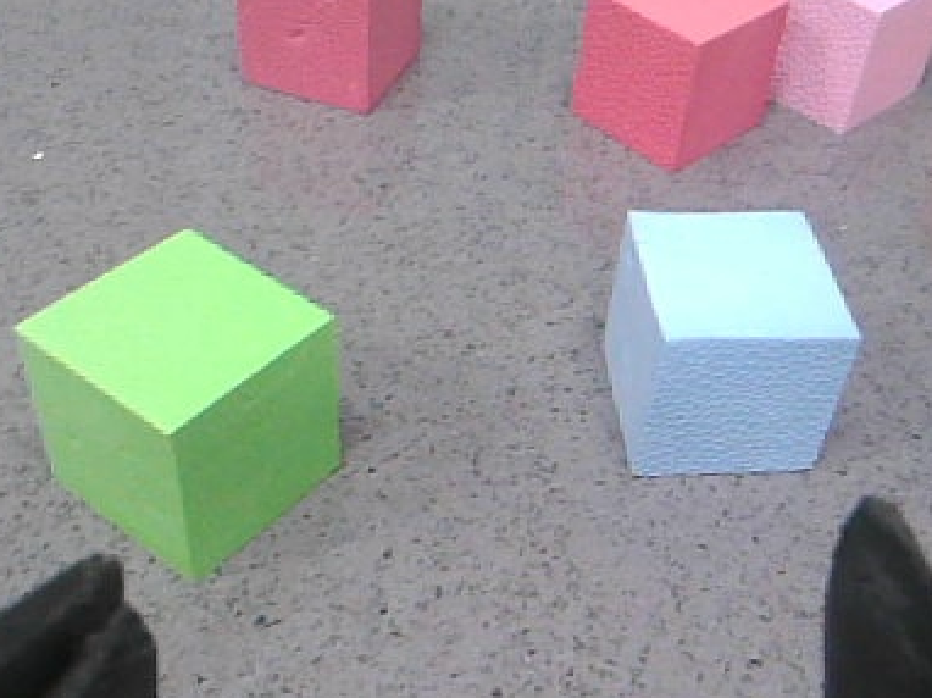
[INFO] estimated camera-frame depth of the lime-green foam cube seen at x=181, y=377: 31 cm
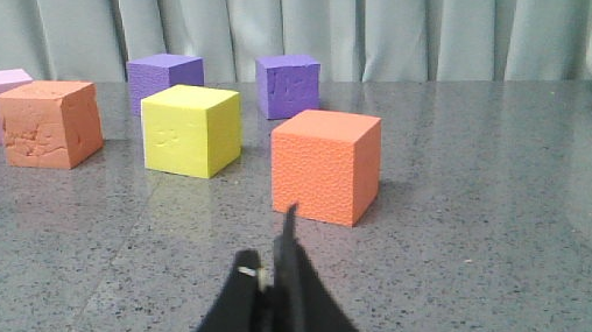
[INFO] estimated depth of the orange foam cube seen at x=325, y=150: 37 cm
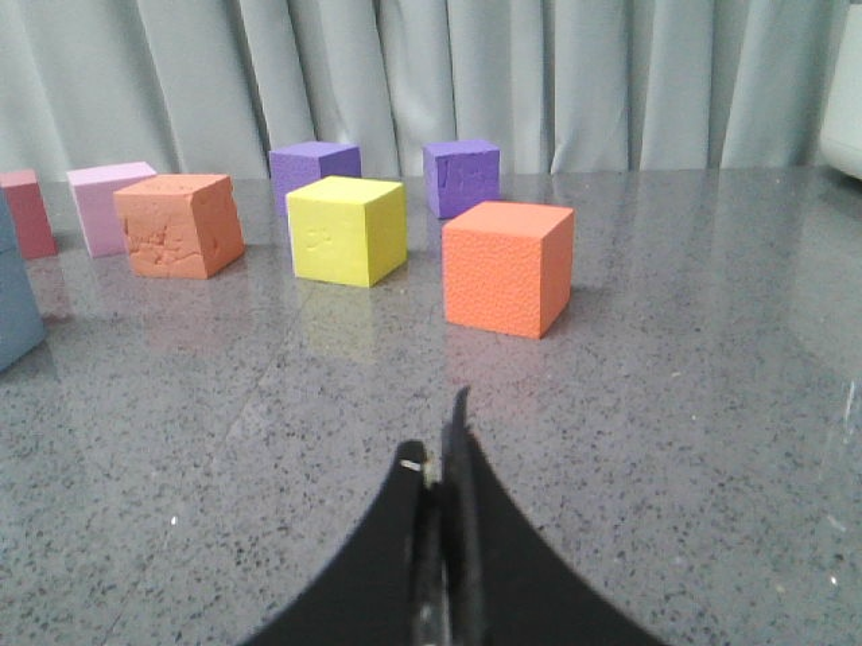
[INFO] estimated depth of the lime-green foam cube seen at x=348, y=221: 44 cm
